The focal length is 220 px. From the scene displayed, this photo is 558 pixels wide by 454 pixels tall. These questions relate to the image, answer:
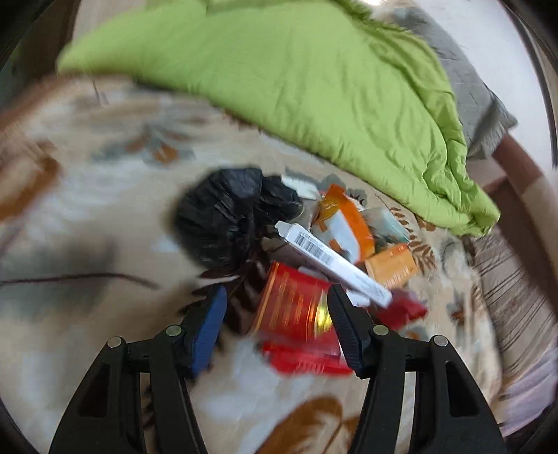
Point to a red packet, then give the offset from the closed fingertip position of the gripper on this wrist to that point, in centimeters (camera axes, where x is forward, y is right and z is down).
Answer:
(293, 307), offset (0.8, 1.1, 1.6)

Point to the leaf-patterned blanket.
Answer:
[64, 349]

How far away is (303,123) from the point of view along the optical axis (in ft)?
1.015

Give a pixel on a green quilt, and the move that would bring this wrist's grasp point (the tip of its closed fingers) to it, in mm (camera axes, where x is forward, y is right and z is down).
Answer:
(314,87), offset (175, 63, -284)

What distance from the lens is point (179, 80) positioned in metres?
0.244

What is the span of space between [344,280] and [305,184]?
11.8cm

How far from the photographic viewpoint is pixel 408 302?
0.155m

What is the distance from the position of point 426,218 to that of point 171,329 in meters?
0.543

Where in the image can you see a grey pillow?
(481, 105)

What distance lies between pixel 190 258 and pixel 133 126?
0.636 ft

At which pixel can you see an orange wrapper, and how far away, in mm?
[345,220], 182 mm

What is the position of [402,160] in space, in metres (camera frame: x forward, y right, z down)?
(0.409, 0.283, -0.163)

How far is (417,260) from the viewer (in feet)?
1.019

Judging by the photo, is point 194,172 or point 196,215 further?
point 194,172

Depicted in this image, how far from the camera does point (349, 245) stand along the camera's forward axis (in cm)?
17.0

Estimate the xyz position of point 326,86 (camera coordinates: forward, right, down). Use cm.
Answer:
(31.7, 8.9, -26.6)

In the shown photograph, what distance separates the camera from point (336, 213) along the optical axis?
0.608ft

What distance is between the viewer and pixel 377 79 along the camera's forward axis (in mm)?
356

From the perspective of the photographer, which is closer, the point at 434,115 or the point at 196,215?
the point at 196,215

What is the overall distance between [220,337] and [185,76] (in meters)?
0.347

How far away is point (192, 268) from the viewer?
0.482 feet

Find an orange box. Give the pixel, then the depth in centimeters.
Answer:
(392, 265), 21.8 centimeters

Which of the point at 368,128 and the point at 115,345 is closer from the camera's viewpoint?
the point at 115,345
